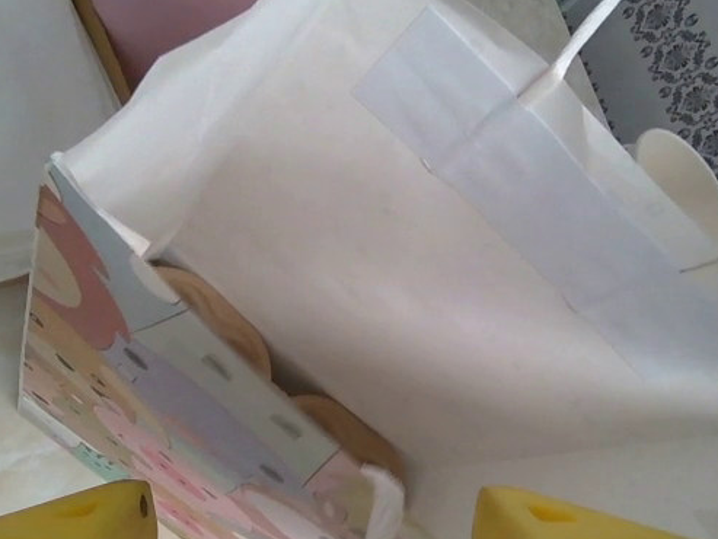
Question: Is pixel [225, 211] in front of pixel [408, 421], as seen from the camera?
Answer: Yes

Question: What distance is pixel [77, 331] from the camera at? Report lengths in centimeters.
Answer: ~12.4 centimetres

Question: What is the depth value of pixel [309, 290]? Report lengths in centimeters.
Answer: ~28.0 centimetres

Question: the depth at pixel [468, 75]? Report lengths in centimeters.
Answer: ~16.7 centimetres

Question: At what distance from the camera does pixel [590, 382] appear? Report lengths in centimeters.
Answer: ~23.2 centimetres

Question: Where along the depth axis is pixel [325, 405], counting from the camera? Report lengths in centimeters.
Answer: ~33.6 centimetres

